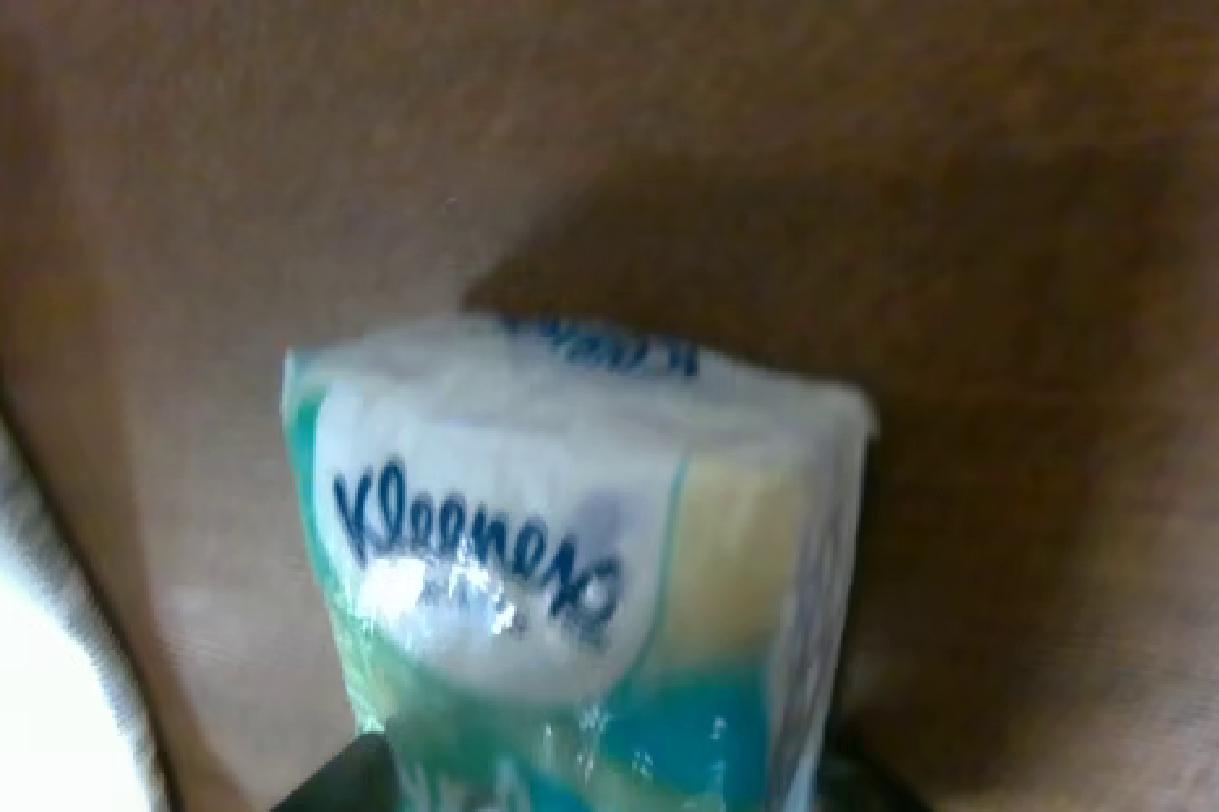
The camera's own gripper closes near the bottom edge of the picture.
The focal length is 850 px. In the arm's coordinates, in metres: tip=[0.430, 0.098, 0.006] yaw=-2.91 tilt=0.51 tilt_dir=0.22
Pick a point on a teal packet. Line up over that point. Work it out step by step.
Teal packet: at (580, 484)
Where the gripper would land: (604, 777)
Error right in the image: about 0.005 m (as if seen from straight overhead; perspective puts the point's pixel left of the landing spot)
Error up in the image: about 0.042 m
Image right, in the arm's axes = (cos(yaw), sin(yaw)) = (cos(-2.91), sin(-2.91)) = (-0.973, -0.230)
Image up, in the arm's axes = (-sin(yaw), cos(yaw)) = (0.230, -0.973)
Move = error right * image right + error up * image up = 0.005 * (-0.973, -0.230) + 0.042 * (0.230, -0.973) = (0.005, -0.042) m
New position = tip + move = (0.430, 0.098) + (0.005, -0.042) = (0.435, 0.056) m
Length of the move = sqrt(0.005^2 + (-0.042)^2) = 0.042 m
Already lined up (within 0.02 m)? 0.042 >= 0.02, so no
